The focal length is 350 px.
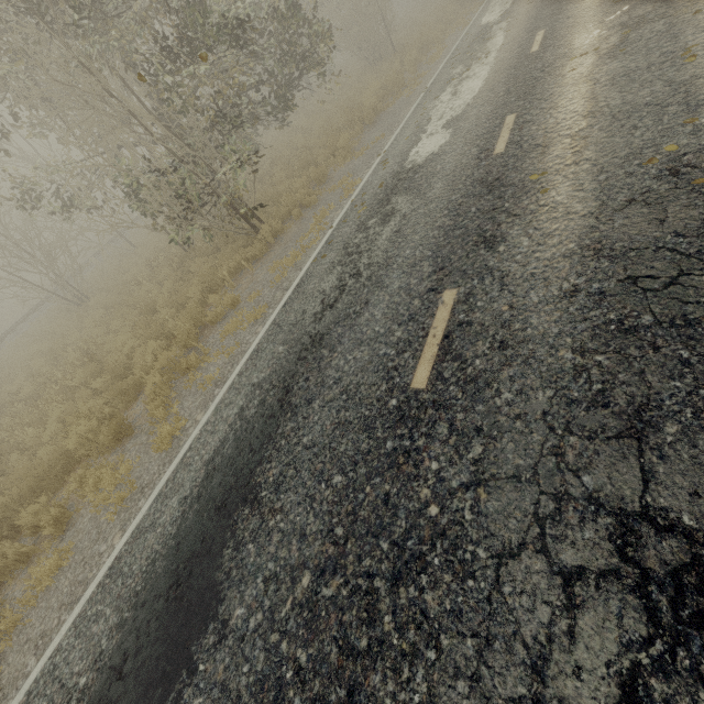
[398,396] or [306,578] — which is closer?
[306,578]

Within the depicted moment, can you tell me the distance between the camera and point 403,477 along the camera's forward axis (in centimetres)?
316

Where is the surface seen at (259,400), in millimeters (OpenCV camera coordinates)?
(-1353, 713, 5125)

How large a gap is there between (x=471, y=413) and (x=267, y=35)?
1293 centimetres

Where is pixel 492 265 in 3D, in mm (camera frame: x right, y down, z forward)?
(1749, -1077, 4391)

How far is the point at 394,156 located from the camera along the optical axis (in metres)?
9.08

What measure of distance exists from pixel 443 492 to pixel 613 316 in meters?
2.20

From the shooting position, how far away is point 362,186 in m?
8.96

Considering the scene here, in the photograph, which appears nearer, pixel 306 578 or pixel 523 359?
pixel 306 578

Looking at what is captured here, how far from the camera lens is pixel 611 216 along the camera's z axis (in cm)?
397

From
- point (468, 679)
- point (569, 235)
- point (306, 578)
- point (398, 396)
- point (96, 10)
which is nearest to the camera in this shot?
point (468, 679)

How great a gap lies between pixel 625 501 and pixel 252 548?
10.4ft

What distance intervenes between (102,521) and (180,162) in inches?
316

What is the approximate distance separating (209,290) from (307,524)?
28.7ft

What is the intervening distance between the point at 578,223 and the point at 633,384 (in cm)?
229

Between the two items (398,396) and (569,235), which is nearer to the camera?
(398,396)

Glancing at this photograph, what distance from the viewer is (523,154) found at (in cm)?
575

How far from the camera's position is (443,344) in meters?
3.94

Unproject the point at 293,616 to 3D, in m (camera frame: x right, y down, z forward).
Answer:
(-0.48, 2.15, 2.87)

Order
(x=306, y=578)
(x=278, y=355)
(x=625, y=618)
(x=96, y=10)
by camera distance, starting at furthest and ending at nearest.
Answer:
(x=96, y=10), (x=278, y=355), (x=306, y=578), (x=625, y=618)

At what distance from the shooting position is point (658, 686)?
1.78 m

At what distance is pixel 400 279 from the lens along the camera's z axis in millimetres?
5203

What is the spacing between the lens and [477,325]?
153 inches
